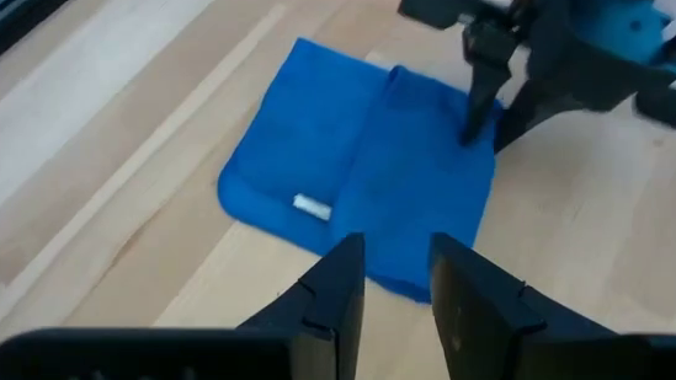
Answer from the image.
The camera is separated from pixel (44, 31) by 0.335 meters.
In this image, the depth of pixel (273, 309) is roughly 0.066 meters.
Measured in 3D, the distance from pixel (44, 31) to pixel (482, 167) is 0.365 meters.
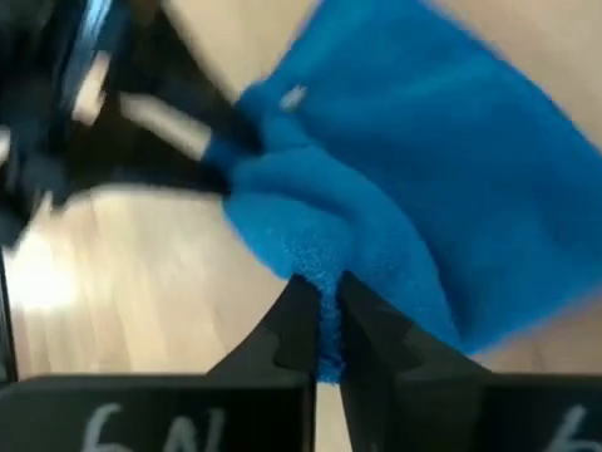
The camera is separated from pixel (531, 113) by 0.127 meters.
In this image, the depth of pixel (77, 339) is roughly 0.330 meters.
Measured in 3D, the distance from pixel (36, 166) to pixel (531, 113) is 0.192 meters.
